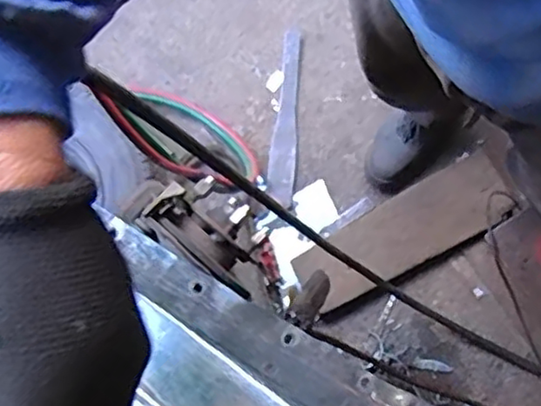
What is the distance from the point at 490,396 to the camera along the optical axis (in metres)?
1.23

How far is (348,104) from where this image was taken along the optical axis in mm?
1467

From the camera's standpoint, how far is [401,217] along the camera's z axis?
1322mm

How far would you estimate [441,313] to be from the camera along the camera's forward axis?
129.9cm

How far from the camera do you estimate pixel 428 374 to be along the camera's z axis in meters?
1.27

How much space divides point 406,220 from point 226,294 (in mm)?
985

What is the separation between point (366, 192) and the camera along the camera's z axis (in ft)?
4.60

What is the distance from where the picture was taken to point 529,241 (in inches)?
41.46

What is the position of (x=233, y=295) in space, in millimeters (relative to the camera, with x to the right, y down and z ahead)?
(-19, 56, 384)

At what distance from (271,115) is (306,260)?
35.8cm

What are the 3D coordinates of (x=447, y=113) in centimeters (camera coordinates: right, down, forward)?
(33.5, -16.6, 115.4)

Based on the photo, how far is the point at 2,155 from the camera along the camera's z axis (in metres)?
0.24

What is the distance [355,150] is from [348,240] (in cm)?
22.6

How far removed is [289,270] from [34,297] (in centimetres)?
114.7

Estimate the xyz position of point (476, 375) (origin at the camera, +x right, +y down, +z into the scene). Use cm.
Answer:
(43.5, 36.1, 124.9)

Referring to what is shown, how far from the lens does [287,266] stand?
1.37m
